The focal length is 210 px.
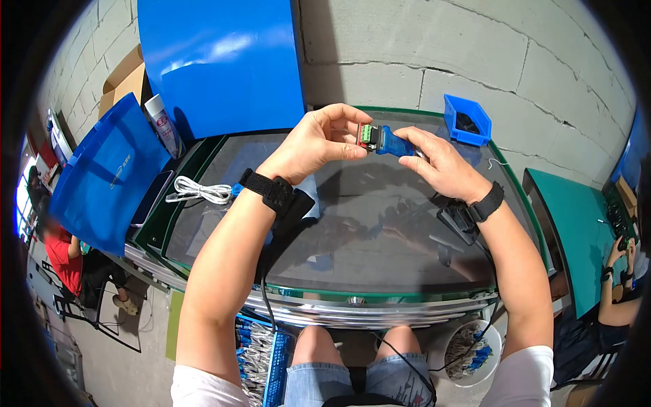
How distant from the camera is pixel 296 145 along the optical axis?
0.217 meters

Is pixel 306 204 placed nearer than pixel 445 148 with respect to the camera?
No

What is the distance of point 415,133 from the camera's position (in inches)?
9.35

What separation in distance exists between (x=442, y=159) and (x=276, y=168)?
0.195 metres

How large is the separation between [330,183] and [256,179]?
0.162 m

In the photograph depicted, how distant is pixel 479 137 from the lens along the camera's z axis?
15.08 inches

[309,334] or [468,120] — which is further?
[309,334]

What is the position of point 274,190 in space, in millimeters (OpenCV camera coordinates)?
(-68, -17, 219)

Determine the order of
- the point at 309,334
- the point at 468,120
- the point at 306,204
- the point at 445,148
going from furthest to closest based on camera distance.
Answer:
the point at 309,334, the point at 468,120, the point at 306,204, the point at 445,148

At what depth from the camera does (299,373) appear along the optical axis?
1.348 feet

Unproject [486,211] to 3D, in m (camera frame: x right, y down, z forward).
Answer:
(0.183, 0.007, 0.208)

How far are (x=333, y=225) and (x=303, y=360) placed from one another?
0.419 metres

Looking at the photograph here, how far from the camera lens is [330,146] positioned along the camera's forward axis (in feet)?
0.732

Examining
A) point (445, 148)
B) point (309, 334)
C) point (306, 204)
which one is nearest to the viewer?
point (445, 148)

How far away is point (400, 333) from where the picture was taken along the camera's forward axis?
0.493m

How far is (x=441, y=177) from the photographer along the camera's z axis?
0.232 metres

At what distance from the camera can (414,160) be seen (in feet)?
0.845

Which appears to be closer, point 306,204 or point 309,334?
point 306,204

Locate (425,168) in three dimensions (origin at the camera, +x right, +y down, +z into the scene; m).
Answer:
(0.114, -0.047, 0.248)

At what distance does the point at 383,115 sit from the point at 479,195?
1.216 feet

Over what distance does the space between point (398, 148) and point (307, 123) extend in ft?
0.397

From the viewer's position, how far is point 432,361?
2.120ft

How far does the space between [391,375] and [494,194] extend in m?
0.500
